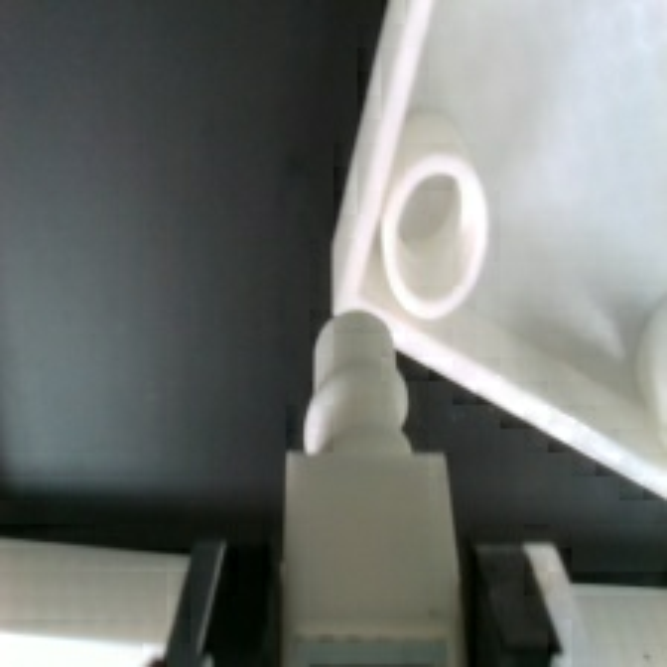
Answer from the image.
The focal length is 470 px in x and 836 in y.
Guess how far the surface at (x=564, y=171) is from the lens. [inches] about 6.8in
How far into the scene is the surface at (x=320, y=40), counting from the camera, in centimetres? about 16.2cm
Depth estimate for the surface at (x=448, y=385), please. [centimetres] about 20.3cm
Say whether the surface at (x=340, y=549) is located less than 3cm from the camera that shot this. no
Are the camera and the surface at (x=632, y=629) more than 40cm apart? no
